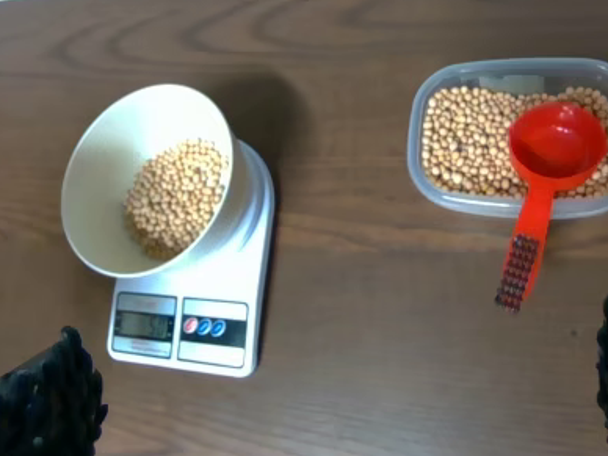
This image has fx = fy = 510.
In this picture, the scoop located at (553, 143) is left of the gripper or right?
Hmm, right.
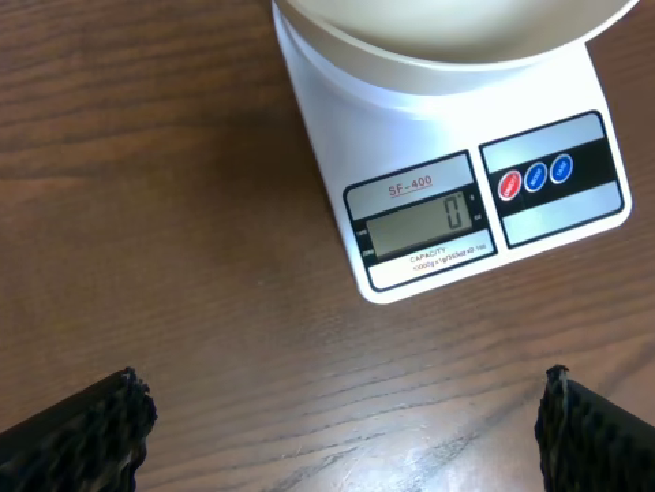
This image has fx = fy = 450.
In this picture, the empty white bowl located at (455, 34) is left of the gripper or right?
Hmm, right.
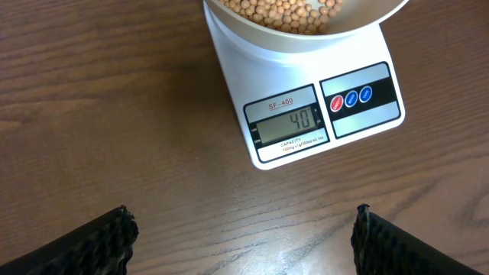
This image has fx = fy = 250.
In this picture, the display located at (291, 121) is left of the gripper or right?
Hmm, right.
